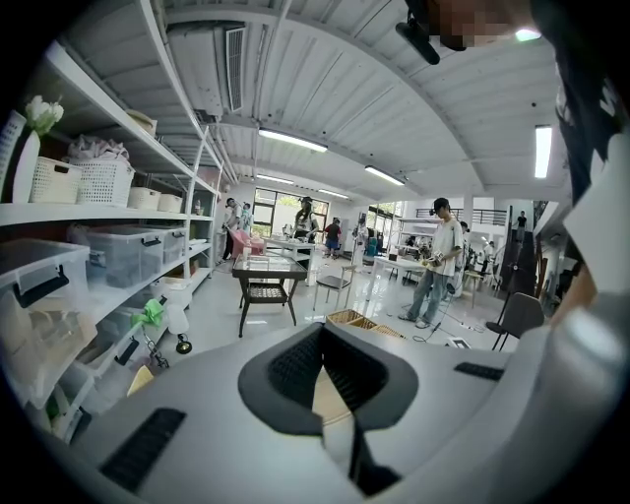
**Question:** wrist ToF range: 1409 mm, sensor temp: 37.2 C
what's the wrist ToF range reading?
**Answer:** 1409 mm

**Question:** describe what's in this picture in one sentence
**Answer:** A fisheye view of a bright workshop-like room with storage shelves on the left, tables and chairs in the middle, and several people standing around.

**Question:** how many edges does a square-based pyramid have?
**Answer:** 8 edges

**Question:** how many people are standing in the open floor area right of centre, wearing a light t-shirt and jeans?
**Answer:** There is one person like that.

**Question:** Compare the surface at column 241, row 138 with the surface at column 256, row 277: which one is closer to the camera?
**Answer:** The surface at column 256, row 277

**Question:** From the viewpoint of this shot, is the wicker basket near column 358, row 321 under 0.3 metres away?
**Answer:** Nope

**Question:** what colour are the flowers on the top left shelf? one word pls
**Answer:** White

